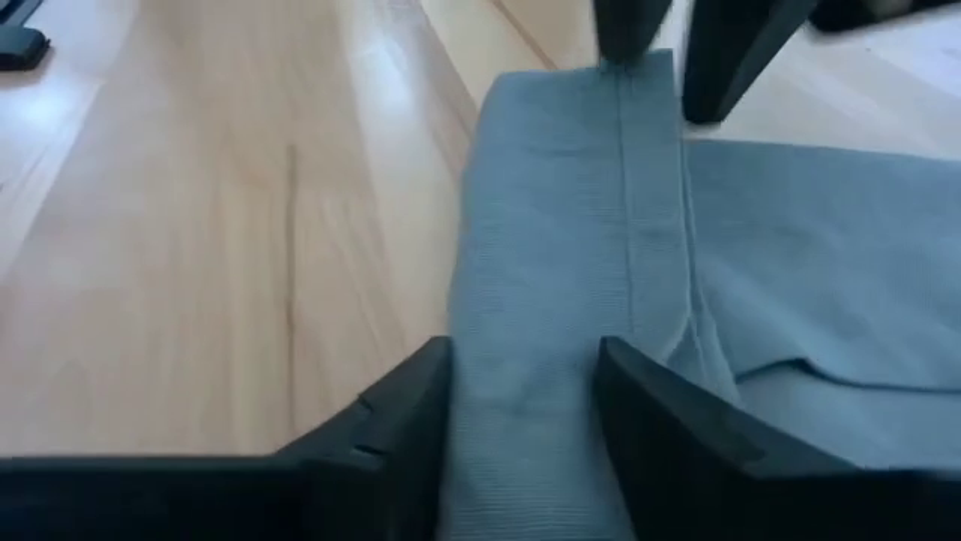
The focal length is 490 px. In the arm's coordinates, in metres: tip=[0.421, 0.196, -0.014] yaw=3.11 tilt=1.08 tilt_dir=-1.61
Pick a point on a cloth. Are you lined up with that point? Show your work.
Cloth: at (632, 241)
Where the gripper would land, going straight down: (529, 355)
Offset right in the image ≈ 0.028 m
Offset up in the image ≈ 0.031 m
Image right, in the arm's axes = (cos(yaw), sin(yaw)) = (cos(3.11), sin(3.11)) = (-1.000, 0.032)
Image up, in the arm's axes = (-sin(yaw), cos(yaw)) = (-0.032, -1.000)
Move = offset right * image right + offset up * image up = 0.028 * (-1.000, 0.032) + 0.031 * (-0.032, -1.000) = (-0.029, -0.030) m
New position = tip + move = (0.421, 0.196) + (-0.029, -0.030) = (0.392, 0.166) m
Distance to move = sqrt((-0.029)^2 + (-0.030)^2) = 0.042 m
Lined up (within 0.02 m)? 0.042 >= 0.02, so no
